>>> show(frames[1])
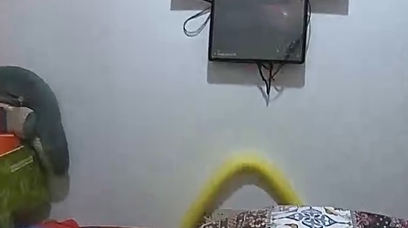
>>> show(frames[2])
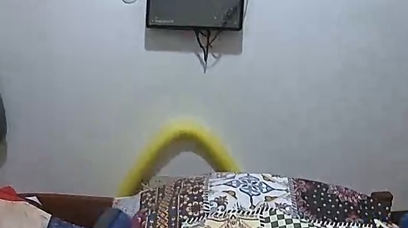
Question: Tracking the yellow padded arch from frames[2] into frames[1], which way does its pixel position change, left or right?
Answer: right

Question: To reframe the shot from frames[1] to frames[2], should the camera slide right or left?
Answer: right

